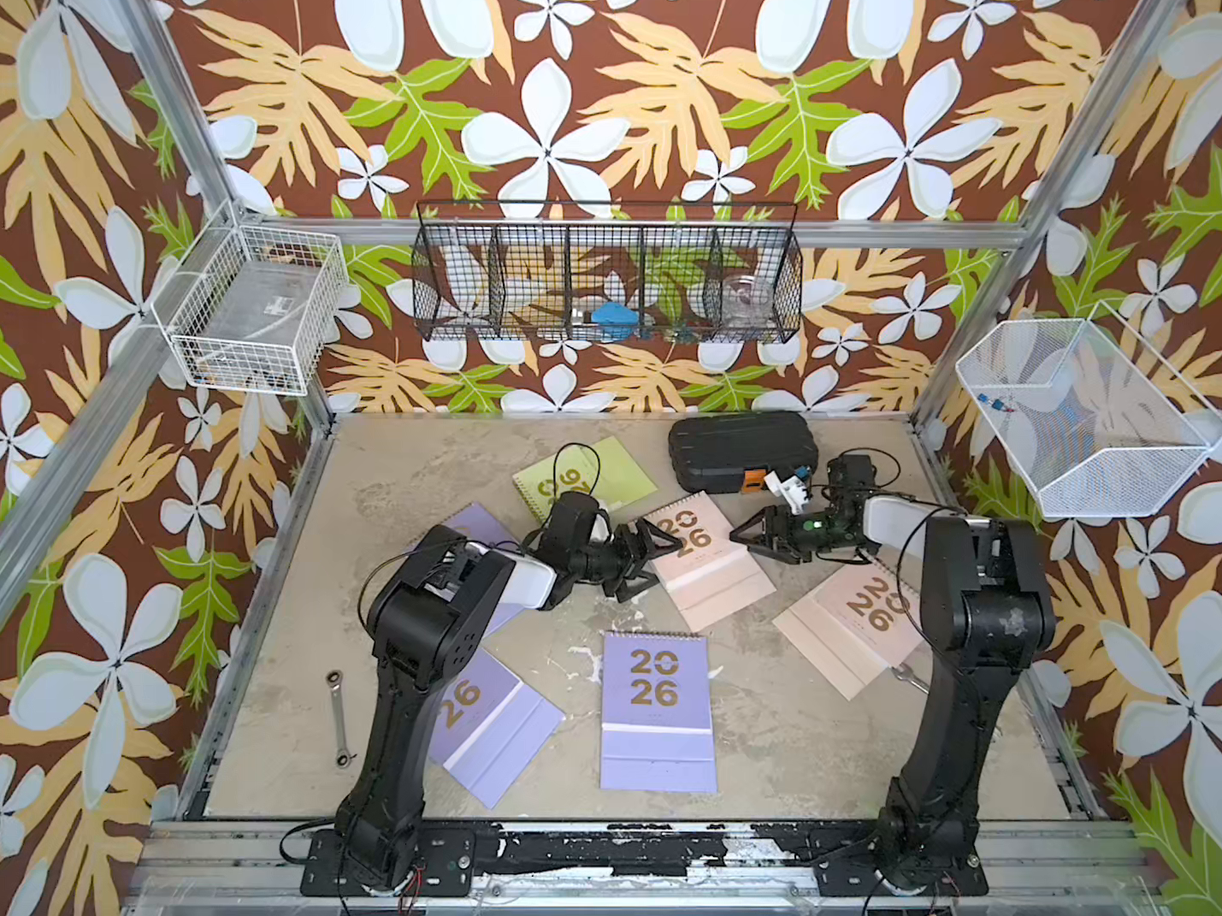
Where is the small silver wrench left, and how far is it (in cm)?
(334, 677), 90.2 cm
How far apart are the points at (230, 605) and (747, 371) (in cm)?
96.8
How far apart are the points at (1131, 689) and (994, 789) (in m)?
0.208
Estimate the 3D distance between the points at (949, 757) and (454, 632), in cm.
50.0
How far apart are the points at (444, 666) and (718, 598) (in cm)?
53.7
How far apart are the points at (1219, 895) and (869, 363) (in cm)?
84.0
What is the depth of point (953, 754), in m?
0.619
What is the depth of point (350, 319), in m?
1.101
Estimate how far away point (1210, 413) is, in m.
0.666
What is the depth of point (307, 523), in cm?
107.9
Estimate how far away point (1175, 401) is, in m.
0.714
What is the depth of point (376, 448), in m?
1.194
